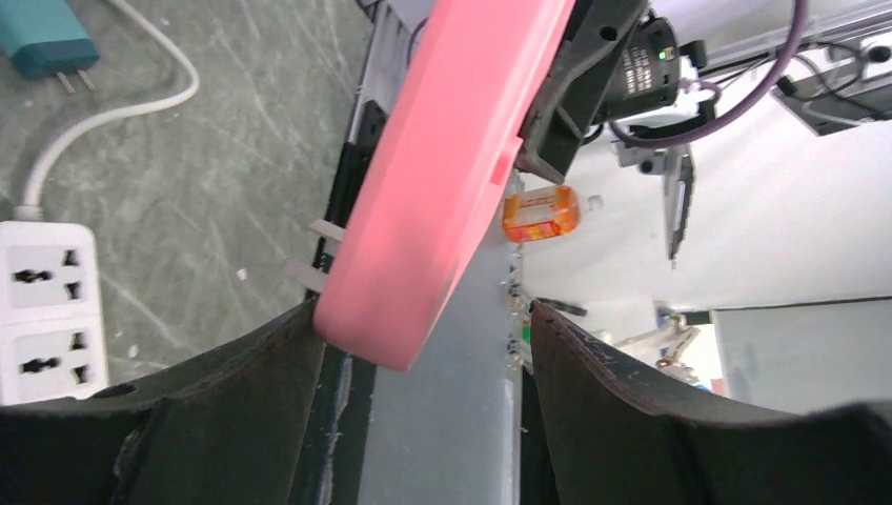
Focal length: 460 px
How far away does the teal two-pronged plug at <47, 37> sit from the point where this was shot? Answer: 277 millimetres
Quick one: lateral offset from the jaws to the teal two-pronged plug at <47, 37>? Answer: 241 millimetres to the left
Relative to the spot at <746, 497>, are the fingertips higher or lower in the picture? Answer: higher
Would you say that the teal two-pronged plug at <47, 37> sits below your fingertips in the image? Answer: no
